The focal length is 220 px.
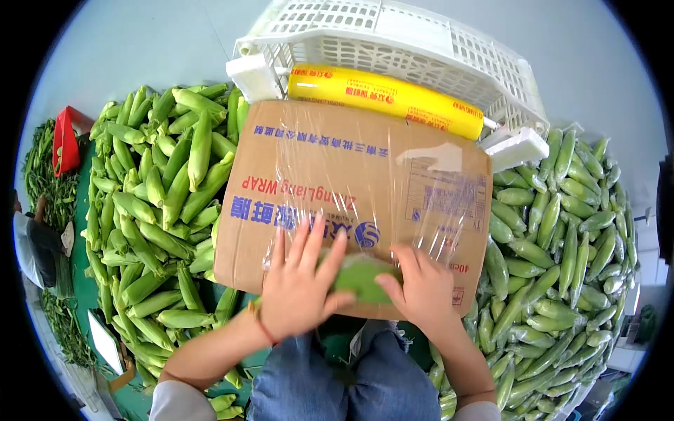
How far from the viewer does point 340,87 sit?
371 mm

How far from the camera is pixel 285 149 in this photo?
1.116ft

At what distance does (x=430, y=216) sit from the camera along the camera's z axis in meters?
0.347

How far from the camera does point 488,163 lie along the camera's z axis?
0.366m

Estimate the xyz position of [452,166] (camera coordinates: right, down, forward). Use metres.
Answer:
(0.198, -0.082, 0.359)

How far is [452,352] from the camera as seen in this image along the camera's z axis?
9.28 inches

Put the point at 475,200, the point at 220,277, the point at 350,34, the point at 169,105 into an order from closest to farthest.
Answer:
the point at 350,34
the point at 220,277
the point at 475,200
the point at 169,105

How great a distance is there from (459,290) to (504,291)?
1.069ft

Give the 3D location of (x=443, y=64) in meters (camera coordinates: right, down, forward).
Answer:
(0.201, -0.297, 0.334)

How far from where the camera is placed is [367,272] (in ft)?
0.941

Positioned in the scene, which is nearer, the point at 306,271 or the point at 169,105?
the point at 306,271

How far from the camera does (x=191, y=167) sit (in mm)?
439

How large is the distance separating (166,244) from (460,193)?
28.01 inches

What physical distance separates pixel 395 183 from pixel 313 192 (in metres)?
0.134

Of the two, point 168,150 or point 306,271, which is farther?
point 168,150

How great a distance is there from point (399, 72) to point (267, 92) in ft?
0.931

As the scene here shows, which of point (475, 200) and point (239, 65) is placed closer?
point (239, 65)

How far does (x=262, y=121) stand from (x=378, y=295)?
0.340 m

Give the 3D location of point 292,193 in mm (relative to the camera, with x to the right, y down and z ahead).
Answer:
(-81, -26, 332)

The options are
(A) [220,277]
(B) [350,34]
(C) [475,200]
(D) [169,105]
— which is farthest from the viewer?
(D) [169,105]

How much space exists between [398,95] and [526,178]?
52.1cm

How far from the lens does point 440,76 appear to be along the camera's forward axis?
1.221 feet

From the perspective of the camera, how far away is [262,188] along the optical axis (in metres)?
0.329
